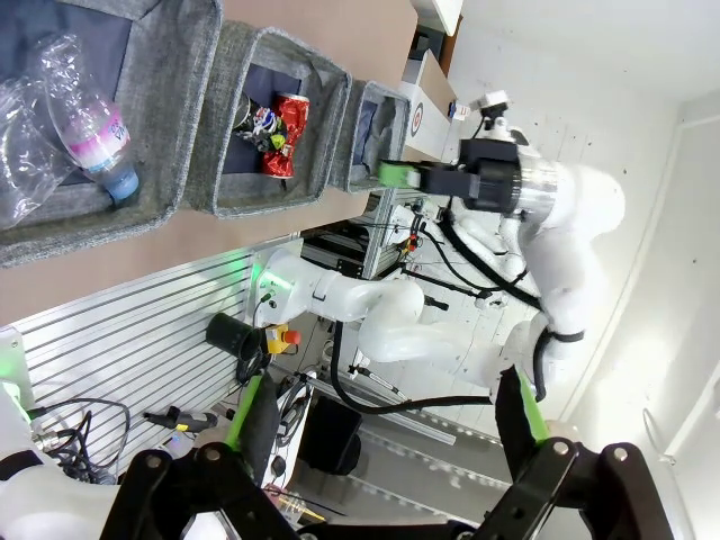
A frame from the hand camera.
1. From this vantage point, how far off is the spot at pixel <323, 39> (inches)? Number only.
24.1
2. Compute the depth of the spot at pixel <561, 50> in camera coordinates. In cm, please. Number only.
287.5
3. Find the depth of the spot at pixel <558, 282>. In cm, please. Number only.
49.3
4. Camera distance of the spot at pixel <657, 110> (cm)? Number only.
267.8
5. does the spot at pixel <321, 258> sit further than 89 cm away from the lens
yep
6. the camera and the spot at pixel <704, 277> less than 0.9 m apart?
nope
